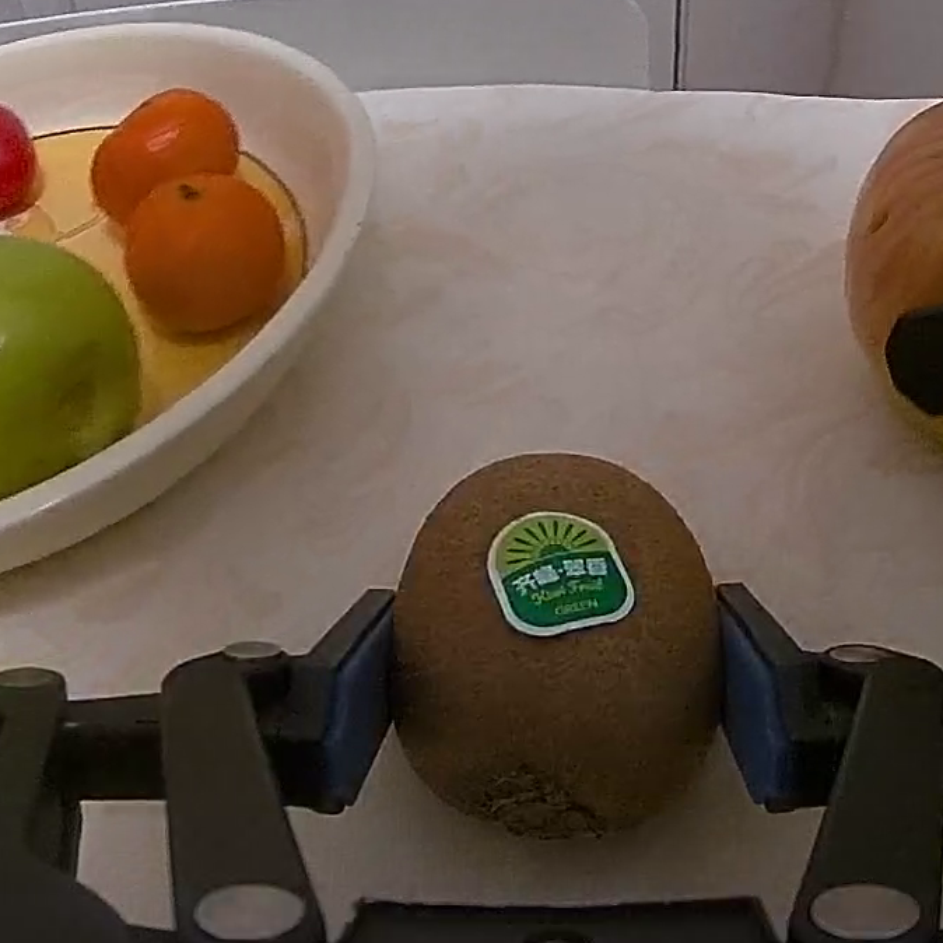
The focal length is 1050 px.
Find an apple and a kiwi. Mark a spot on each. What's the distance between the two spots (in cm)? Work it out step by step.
Apple: at (9, 349), depth: about 15.8 cm
Kiwi: at (553, 697), depth: about 12.3 cm
Offset across the image: about 10.1 cm
Depth offset = 15.8 - 12.3 = 3.5 cm
Straight-line distance = sqrt(offset across the image^2 + depth offset^2) = sqrt(10.1^2 + 3.5^2) = 10.7 cm
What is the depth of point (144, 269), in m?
0.208
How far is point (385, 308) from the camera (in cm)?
23.9
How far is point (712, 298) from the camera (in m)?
0.238
